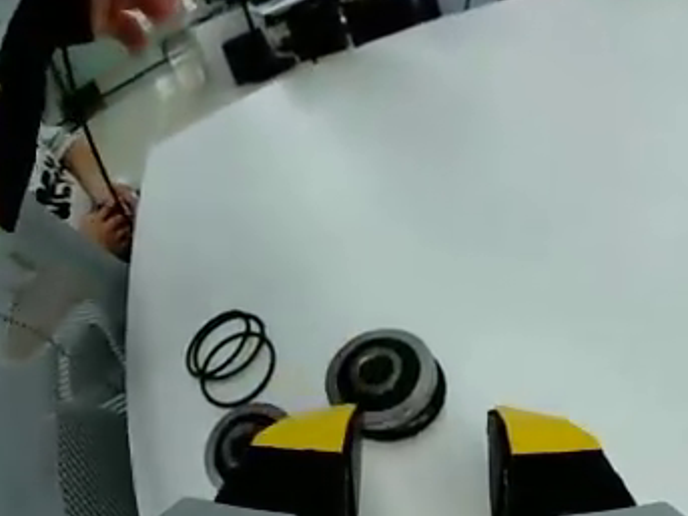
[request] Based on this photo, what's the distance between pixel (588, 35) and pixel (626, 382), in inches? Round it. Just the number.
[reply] 17
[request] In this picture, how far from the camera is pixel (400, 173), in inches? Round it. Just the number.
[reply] 11
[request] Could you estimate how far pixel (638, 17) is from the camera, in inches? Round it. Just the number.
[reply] 15
